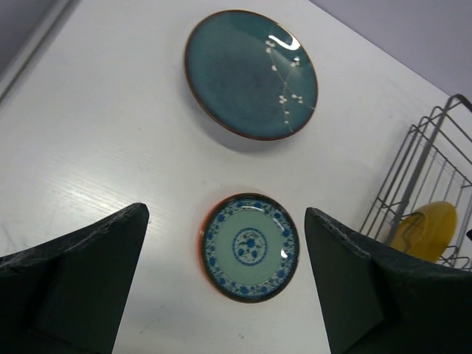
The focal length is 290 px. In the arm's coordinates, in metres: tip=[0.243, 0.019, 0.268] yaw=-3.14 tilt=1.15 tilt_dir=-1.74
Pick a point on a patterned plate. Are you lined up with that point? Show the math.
Patterned plate: at (251, 247)
Spot straight below the gripper: (161, 234)
Error right in the image ≈ 0.126 m
Error up in the image ≈ -0.015 m
Image right, in the arm's axes = (cos(yaw), sin(yaw)) = (cos(-3.14), sin(-3.14)) = (-1.000, -0.002)
Image up, in the arm's axes = (-sin(yaw), cos(yaw)) = (0.002, -1.000)
Move = error right · image right + error up · image up = 0.126 · (-1.000, -0.002) + (-0.015) · (0.002, -1.000) = (-0.126, 0.015) m
Goal = tip + move = (0.243, 0.019) + (-0.126, 0.015) = (0.117, 0.034) m
Length of the move = √((-0.126)² + 0.015²) = 0.127 m
Lined up (within 0.02 m)? 0.127 ≥ 0.02, so no
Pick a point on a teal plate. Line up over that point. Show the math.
Teal plate: at (251, 74)
Spot straight below the gripper: (161, 234)
Error right in the image ≈ 0.112 m
Error up in the image ≈ 0.245 m
Image right, in the arm's axes = (cos(yaw), sin(yaw)) = (cos(-3.14), sin(-3.14)) = (-1.000, -0.002)
Image up, in the arm's axes = (-sin(yaw), cos(yaw)) = (0.002, -1.000)
Move = error right · image right + error up · image up = 0.112 · (-1.000, -0.002) + 0.245 · (0.002, -1.000) = (-0.112, -0.245) m
Goal = tip + move = (0.243, 0.019) + (-0.112, -0.245) = (0.131, -0.226) m
Length of the move = √((-0.112)² + (-0.245)²) = 0.269 m
Lined up already (within 0.02 m)? 0.269 ≥ 0.02, so no
